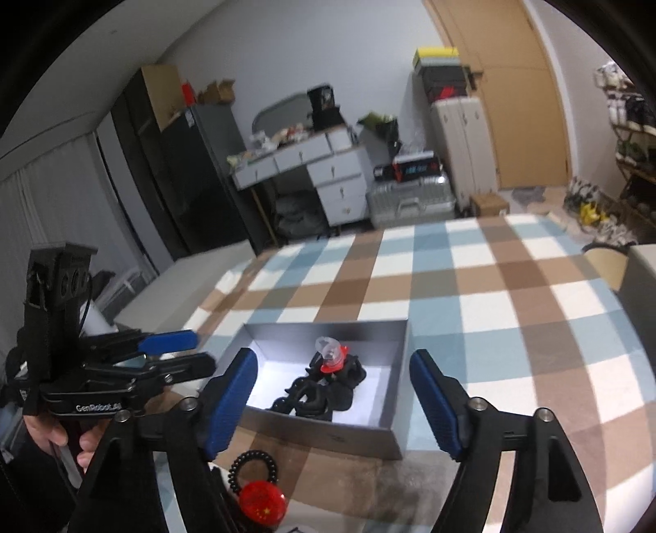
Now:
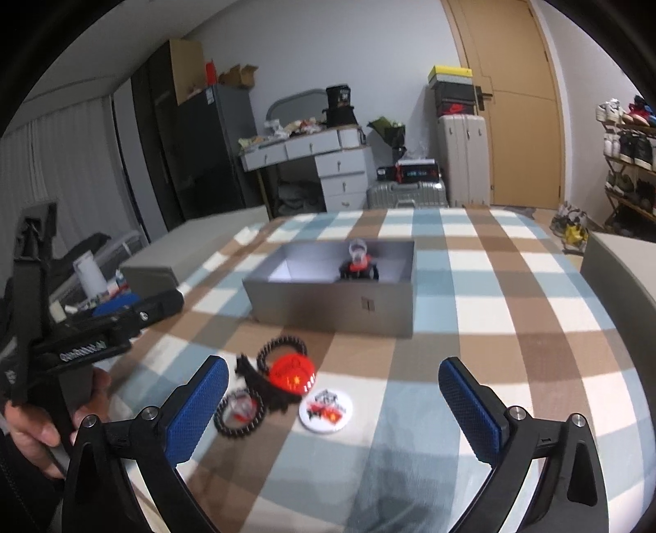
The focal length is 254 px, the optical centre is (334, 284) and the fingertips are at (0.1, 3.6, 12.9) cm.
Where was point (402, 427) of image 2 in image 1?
out of view
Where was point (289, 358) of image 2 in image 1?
[257, 485]
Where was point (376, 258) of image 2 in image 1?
[359, 342]
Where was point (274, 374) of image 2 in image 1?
[243, 500]
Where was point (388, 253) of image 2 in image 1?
[374, 335]
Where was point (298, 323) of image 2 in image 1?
[270, 432]
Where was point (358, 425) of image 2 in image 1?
out of view
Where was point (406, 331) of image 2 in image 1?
[393, 455]
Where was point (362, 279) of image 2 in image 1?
[339, 383]
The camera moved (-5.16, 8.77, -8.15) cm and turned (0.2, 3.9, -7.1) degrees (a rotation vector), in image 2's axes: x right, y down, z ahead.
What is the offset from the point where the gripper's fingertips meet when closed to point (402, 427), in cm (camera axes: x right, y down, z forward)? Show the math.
In image 1: out of view, so can't triangulate
Depth ≈ 16.2 cm
Right of the camera ≈ 5.1 cm
Down from the camera ≈ 10.6 cm
From the fingertips = (right, down, depth) - fingertips = (5.1, 10.6, 16.2) - (0.1, 3.6, 12.9) = (5.0, 7.0, 3.3) cm
Would the fingertips close on that exact spot? no
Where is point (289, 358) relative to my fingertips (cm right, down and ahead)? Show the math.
In image 1: (257, 485)
Lens distortion: too large to triangulate
Depth ≈ 22.8 cm
Right of the camera ≈ -4.2 cm
Down from the camera ≈ 6.9 cm
From the fingertips = (right, down, depth) - fingertips = (-4.2, 6.9, 22.8) - (0.1, 3.6, 12.9) = (-4.3, 3.3, 9.9) cm
Would the fingertips close on that exact spot? no
